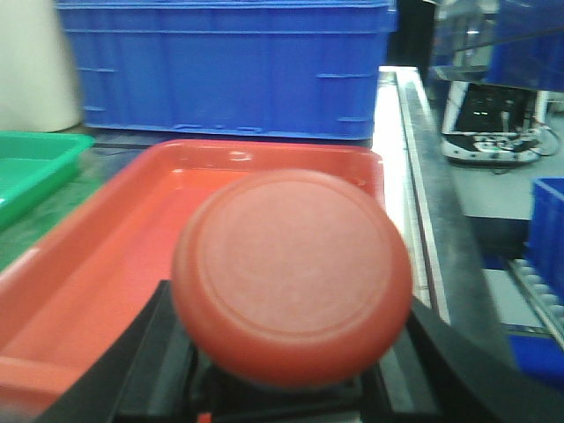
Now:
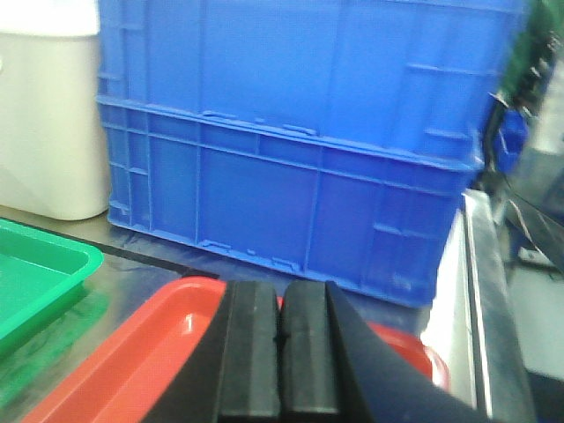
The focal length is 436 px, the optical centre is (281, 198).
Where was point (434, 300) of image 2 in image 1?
[373, 134]
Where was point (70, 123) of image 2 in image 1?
[35, 33]
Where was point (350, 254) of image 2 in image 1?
[302, 106]
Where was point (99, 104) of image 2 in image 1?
[60, 10]
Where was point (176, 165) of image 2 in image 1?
[139, 56]
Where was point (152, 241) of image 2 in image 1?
[130, 135]
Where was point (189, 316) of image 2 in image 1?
[178, 168]
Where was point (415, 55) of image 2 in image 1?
out of view
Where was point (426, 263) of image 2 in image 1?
[363, 100]
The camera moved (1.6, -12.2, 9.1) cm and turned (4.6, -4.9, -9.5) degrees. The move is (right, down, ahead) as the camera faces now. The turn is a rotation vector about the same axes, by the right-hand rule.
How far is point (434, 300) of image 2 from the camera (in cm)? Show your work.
Same point in image 1: (373, 134)
Lens distortion: small
Without the rotation = (373, 134) rotated by (-4.6, 4.9, 9.5) degrees = (418, 188)
Disparity in y = 188 - 300 = -112 px
Pixels from centre = 188 - 198 = -10 px
Depth = (focal length · move down - pixels from centre · move ahead) / disparity = (436 · (-12.2) - (-10) · 9.1) / (-112) = (-5319.2 - (-91)) / (-112) = -5228.2 / (-112) = 46.7 cm
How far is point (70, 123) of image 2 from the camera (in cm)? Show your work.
Same point in image 1: (35, 33)
Lens distortion: small
Without the rotation = (35, 33) rotated by (-4.6, 4.9, 9.5) degrees = (113, 45)
Disparity in y = 45 - 123 = -78 px
Pixels from centre = 45 - 198 = -153 px
Depth = (focal length · move down - pixels from centre · move ahead) / disparity = (436 · (-12.2) - (-153) · 9.1) / (-78) = (-5319.2 - (-1392.3)) / (-78) = -3926.9 / (-78) = 50.3 cm
